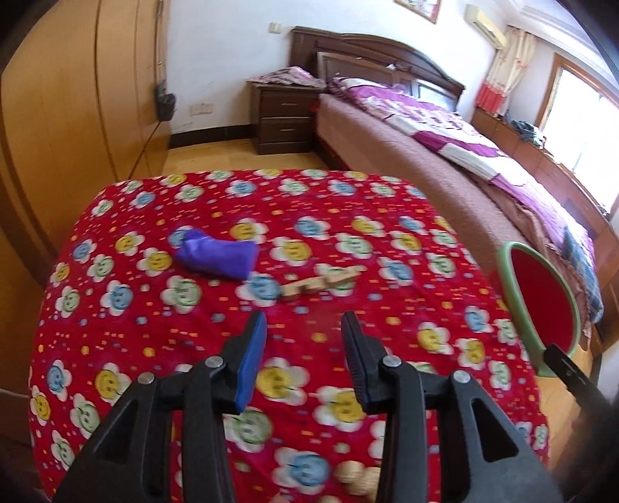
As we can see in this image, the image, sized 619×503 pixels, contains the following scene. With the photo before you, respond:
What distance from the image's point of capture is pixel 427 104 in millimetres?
1573

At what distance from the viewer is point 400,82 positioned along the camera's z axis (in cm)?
162.1

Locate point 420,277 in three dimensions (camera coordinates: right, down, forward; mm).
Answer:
(129, 25, 248)

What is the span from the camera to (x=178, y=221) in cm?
25.4

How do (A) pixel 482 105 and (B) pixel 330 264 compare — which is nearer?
(B) pixel 330 264

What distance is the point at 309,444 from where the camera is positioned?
12.9 cm

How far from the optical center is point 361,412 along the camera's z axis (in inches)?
5.84

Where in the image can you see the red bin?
(542, 298)

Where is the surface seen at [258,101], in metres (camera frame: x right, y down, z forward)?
(-0.314, -1.001, 1.289)

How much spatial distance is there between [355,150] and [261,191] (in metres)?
1.030

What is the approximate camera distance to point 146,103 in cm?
76.6

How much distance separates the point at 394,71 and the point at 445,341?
7.482 ft

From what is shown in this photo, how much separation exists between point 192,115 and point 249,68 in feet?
1.818

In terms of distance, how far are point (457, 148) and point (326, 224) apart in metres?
0.989

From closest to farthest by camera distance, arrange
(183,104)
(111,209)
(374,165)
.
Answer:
(111,209) < (374,165) < (183,104)

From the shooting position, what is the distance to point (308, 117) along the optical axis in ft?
4.781

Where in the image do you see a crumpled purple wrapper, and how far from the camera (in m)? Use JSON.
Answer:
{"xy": [217, 257], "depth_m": 0.203}

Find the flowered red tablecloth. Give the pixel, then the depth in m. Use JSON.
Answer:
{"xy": [155, 341], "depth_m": 0.160}

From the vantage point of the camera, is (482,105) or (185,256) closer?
(185,256)

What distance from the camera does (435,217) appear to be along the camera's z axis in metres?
0.336
